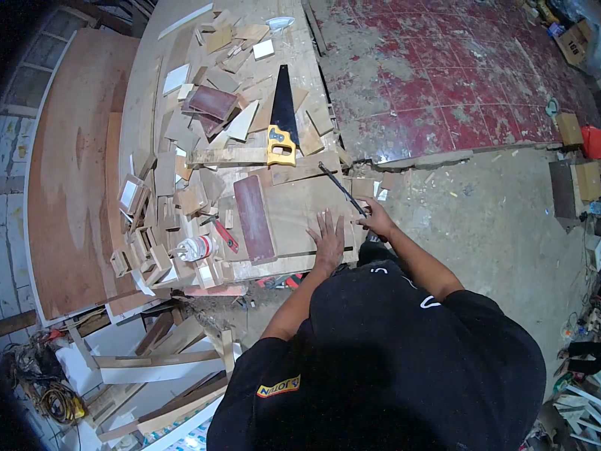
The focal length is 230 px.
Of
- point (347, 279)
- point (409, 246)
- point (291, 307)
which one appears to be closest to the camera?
point (347, 279)

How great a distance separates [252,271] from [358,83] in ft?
4.054

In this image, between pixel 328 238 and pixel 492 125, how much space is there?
4.526 ft

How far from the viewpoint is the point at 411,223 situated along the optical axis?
131.6 cm

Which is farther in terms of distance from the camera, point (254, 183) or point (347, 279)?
point (254, 183)

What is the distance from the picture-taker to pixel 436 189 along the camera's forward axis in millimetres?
1265

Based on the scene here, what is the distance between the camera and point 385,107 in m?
1.186

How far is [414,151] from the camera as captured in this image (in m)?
1.178

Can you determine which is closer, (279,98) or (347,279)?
(347,279)

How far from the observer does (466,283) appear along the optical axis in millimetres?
1241

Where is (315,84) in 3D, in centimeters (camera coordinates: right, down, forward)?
(3.9, -49.9, 71.0)

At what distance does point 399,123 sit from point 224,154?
998 mm

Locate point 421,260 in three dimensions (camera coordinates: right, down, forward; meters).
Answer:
(0.275, 0.080, 0.472)

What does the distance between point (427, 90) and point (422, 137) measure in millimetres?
348

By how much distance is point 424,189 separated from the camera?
4.198 ft

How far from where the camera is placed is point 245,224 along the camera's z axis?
2.475 ft

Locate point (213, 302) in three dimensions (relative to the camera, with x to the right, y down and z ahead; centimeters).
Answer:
(-73.2, 62.3, 173.8)

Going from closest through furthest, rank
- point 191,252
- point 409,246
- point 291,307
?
point 291,307 → point 409,246 → point 191,252

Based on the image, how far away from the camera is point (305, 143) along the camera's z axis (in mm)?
711

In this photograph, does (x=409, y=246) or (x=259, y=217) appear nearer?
(x=409, y=246)

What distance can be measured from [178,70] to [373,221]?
1.140 m

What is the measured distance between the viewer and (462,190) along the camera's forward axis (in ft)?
3.977

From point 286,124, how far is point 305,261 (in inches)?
18.26
